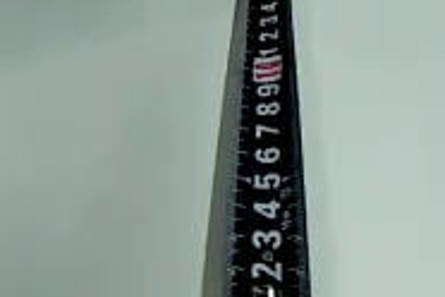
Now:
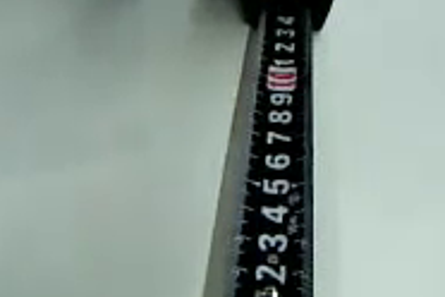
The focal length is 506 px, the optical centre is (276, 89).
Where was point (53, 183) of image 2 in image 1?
[85, 55]
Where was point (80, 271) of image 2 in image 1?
[111, 113]
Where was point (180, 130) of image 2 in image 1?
[187, 12]
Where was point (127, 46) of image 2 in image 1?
out of view
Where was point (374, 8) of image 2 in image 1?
out of view
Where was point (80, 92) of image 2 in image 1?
out of view
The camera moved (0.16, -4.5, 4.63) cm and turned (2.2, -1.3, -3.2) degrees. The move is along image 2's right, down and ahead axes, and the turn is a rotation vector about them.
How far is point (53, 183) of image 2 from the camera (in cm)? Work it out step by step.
Same point in image 1: (85, 55)
Lens distortion: too large to triangulate
Depth ≈ 16.7 cm
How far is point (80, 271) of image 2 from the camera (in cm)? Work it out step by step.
Same point in image 1: (111, 113)
Lens distortion: too large to triangulate
Depth ≈ 14.6 cm
